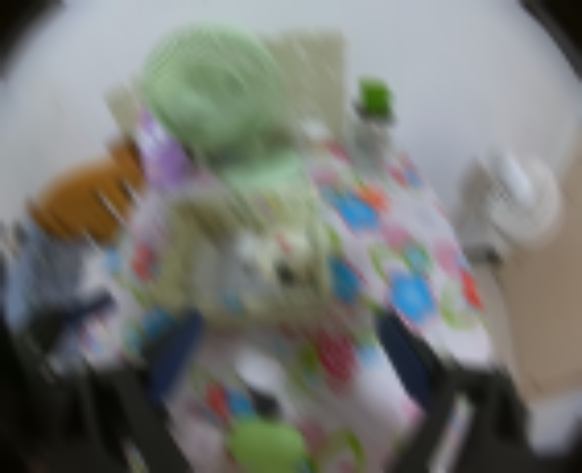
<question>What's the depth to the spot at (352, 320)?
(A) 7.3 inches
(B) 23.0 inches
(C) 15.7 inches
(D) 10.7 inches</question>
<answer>D</answer>
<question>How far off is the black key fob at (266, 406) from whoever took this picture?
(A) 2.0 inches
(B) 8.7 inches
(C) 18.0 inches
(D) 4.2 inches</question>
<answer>B</answer>
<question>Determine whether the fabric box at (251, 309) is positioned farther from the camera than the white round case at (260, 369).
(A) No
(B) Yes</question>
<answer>A</answer>
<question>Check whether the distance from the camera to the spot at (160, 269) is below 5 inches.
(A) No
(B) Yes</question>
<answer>A</answer>
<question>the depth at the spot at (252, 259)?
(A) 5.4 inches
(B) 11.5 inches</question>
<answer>B</answer>
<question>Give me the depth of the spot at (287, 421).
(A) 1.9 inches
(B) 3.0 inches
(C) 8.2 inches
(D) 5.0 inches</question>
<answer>C</answer>
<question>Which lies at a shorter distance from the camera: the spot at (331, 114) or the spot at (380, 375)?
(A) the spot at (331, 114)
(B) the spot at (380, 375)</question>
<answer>B</answer>
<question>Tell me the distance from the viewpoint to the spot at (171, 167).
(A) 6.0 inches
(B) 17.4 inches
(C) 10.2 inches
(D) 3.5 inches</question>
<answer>B</answer>
